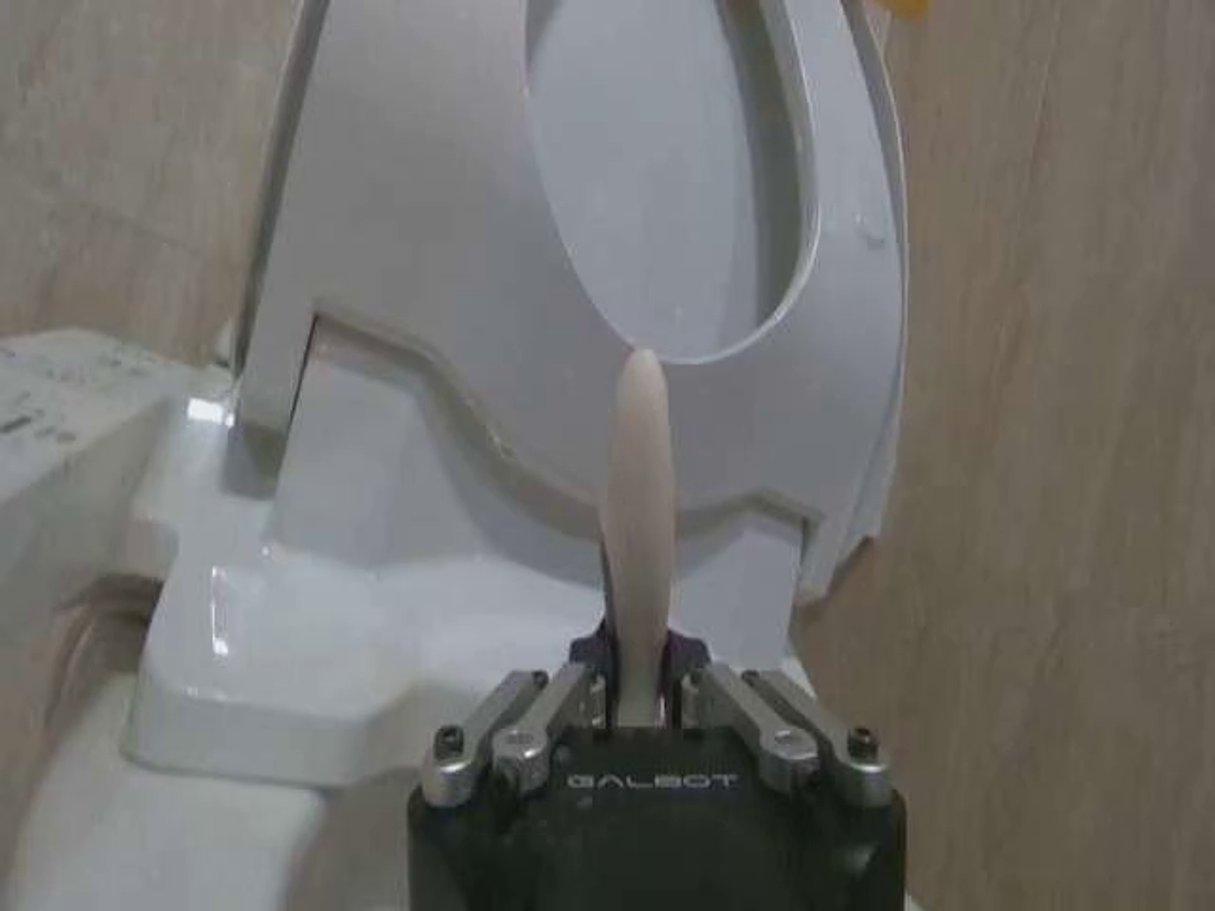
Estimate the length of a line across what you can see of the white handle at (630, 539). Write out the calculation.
Real span ≈ 2.1 cm
Edge pixels: (602, 539), (674, 539)
Span in pixels = 674 - 602 = 72 px
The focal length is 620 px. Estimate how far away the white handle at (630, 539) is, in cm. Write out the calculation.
Depth = focal length * real span / span in pixels = 620 * 2.1 / 72 = 18.1 cm
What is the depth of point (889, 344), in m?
0.422
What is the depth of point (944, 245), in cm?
77.3
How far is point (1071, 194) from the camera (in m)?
0.649
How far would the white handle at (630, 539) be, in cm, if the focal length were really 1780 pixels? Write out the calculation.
Depth = focal length * real span / span in pixels = 1780 * 2.1 / 72 = 51.9 cm
